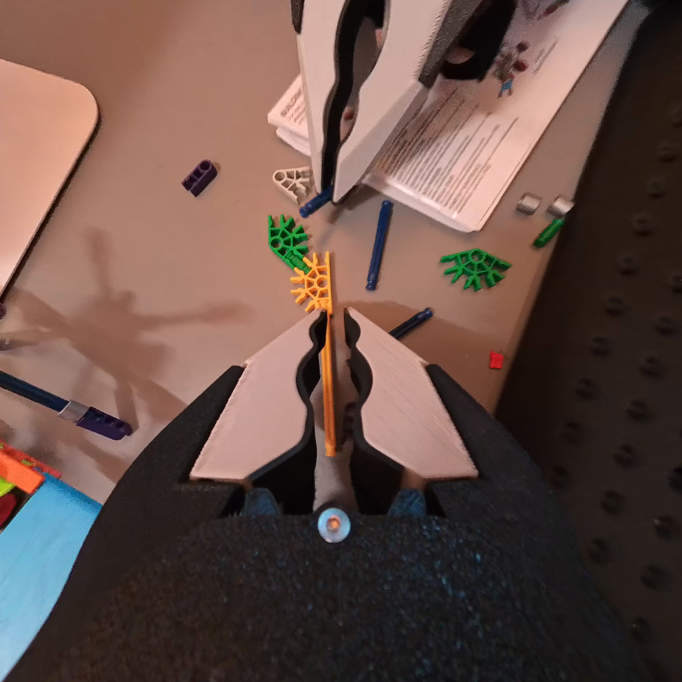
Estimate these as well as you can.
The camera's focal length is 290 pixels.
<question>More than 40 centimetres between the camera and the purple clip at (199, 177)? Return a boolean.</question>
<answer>False</answer>
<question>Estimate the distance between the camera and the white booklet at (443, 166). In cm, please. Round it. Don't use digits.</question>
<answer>Sixteen centimetres.</answer>
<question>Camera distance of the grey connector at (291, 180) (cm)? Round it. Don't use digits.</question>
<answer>Eighteen centimetres.</answer>
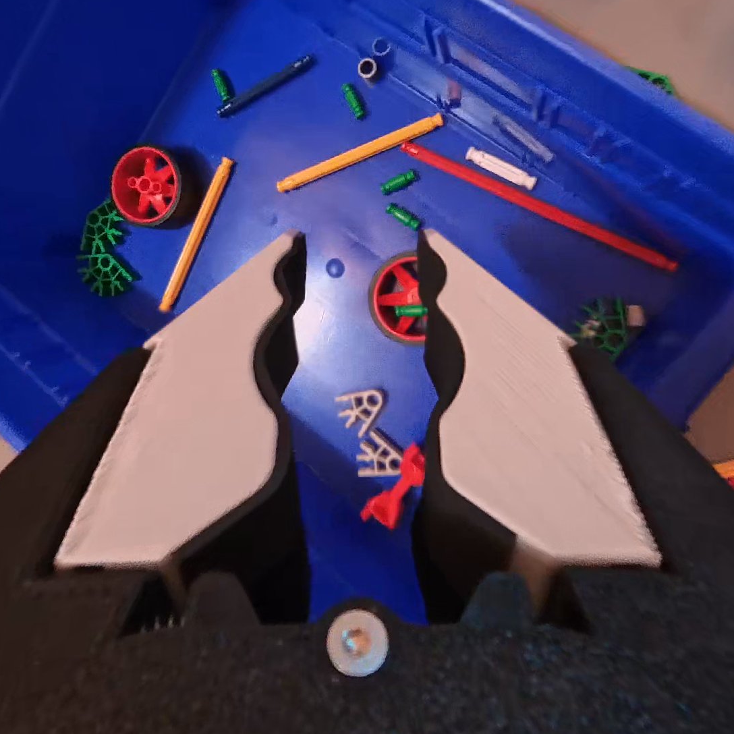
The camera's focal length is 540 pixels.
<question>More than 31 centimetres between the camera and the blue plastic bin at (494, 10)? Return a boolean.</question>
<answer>False</answer>
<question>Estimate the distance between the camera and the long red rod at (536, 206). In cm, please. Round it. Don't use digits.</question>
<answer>Twenty-three centimetres.</answer>
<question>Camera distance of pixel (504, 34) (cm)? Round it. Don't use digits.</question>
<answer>Fifteen centimetres.</answer>
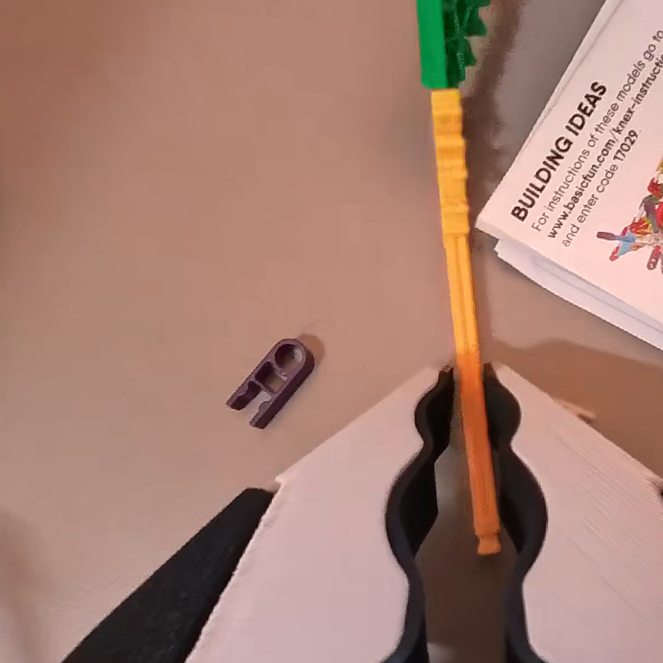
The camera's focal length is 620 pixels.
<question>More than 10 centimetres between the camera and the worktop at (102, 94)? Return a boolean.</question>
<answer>True</answer>
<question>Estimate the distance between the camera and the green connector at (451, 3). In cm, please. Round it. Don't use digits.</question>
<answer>Fourteen centimetres.</answer>
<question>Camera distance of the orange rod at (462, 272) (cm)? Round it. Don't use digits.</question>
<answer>Fifteen centimetres.</answer>
